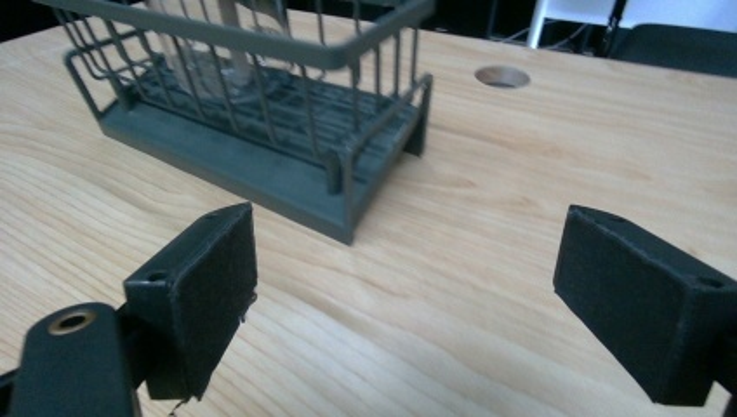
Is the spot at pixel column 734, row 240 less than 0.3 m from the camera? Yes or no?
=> yes
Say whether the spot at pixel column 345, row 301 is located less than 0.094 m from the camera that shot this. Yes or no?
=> no
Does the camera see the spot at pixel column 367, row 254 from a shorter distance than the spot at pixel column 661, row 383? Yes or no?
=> no
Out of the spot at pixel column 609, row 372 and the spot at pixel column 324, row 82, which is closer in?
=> the spot at pixel column 609, row 372
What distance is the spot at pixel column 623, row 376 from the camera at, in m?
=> 0.15 m
